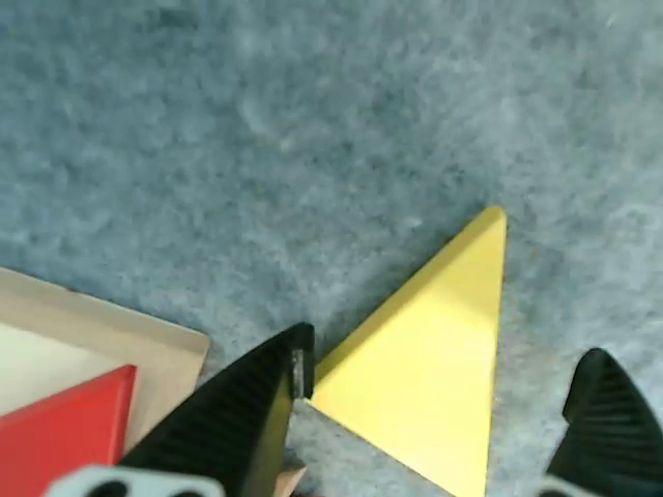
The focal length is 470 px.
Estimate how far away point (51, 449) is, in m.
0.133
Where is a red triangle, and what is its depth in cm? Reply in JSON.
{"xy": [69, 430], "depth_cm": 12.9}
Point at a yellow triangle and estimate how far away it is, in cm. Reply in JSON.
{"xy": [406, 382], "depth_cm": 11.7}
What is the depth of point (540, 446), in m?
0.137
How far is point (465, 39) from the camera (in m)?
0.090
